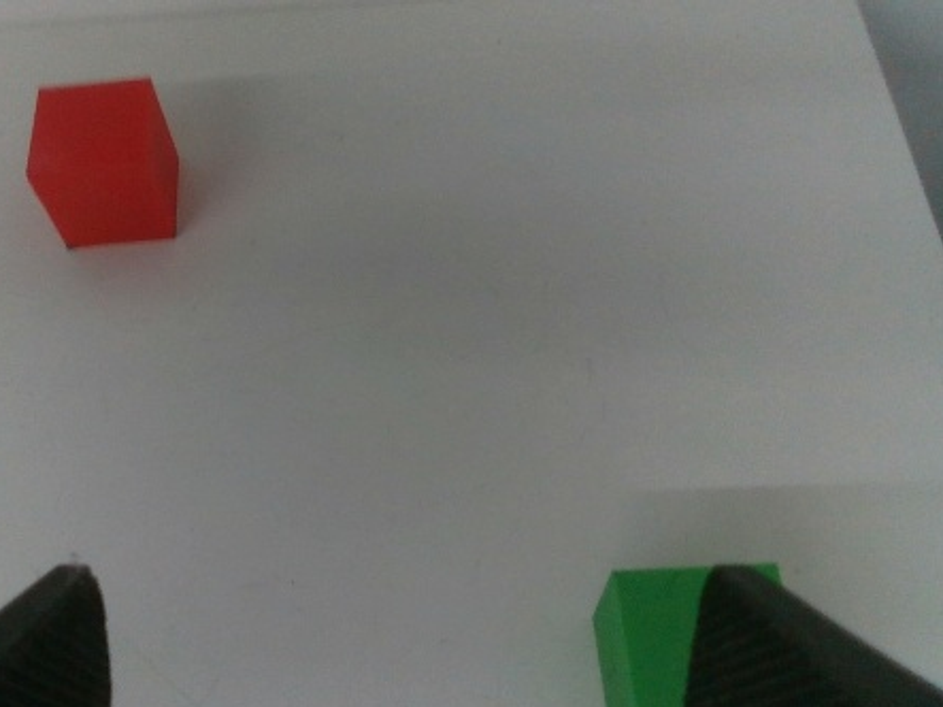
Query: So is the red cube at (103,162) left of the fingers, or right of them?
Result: left
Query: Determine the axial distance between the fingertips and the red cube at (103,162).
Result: 308 mm
